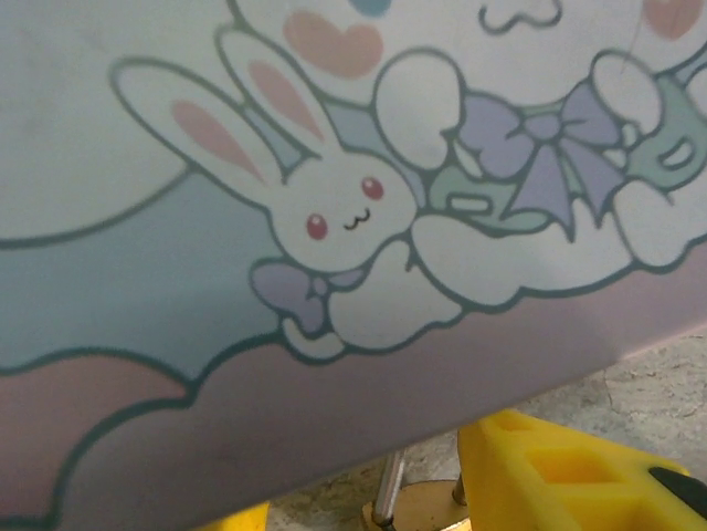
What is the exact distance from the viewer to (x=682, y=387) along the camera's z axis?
0.474 ft

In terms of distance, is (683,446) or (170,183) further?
(683,446)

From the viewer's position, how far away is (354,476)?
0.11m

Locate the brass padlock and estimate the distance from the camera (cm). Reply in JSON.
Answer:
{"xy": [430, 512], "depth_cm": 10.2}

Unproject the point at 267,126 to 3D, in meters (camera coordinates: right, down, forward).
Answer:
(-0.008, -0.013, 0.039)

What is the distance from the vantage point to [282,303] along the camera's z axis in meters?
0.04

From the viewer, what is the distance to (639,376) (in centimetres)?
14.0

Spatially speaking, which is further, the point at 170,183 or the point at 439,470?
the point at 439,470

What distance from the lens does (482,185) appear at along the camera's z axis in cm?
4.5

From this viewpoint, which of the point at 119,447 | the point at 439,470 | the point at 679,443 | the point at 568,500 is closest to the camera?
the point at 119,447

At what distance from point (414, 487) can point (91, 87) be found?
11.2cm

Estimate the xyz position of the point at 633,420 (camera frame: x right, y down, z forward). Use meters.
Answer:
(0.089, 0.050, 0.139)

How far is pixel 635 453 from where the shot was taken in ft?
0.22

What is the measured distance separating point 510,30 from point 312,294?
0.118 feet

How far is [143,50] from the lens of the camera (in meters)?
0.04

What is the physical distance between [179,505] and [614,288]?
0.05m

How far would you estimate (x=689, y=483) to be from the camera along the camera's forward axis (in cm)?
5.9
